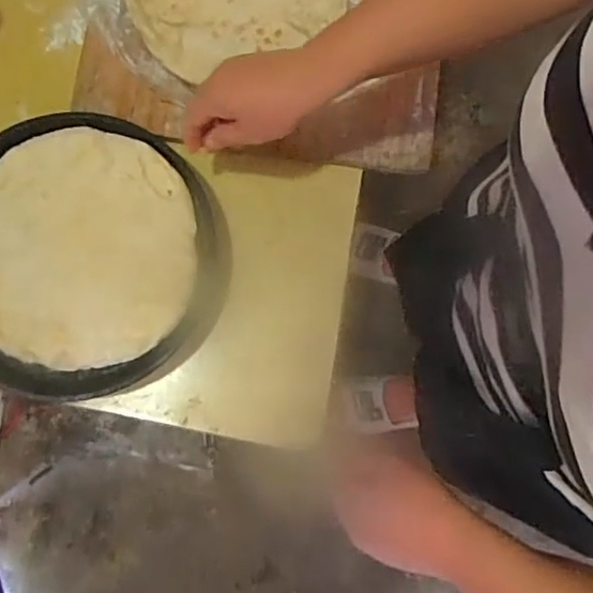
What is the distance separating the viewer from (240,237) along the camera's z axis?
700 millimetres

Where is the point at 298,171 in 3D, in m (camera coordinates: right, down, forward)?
(0.001, -0.146, 0.703)

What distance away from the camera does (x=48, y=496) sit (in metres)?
1.334

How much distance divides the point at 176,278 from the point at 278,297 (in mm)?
138

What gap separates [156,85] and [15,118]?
0.566ft

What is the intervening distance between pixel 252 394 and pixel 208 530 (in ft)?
2.791

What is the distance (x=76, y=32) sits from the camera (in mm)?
681

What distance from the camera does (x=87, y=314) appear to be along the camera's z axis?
59.3 centimetres

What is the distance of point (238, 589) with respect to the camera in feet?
4.589

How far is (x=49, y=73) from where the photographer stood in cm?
66.9

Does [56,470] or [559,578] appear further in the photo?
[56,470]

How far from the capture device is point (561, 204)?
255 millimetres

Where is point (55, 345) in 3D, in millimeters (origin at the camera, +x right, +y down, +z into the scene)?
(-237, 47, 586)

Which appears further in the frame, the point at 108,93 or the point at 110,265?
the point at 108,93

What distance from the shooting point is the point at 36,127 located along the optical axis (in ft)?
1.949

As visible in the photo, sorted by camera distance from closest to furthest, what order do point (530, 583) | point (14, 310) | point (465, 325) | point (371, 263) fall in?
point (530, 583) < point (465, 325) < point (14, 310) < point (371, 263)

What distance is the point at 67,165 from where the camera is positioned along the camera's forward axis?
596mm

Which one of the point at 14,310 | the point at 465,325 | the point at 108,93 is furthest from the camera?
the point at 108,93

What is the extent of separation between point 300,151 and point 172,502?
96.4cm

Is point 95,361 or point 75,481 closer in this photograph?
point 95,361

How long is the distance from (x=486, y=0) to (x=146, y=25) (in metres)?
0.355

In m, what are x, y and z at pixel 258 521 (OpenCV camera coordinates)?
(-0.089, 0.484, 1.387)

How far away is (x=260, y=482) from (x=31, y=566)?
1.742 ft
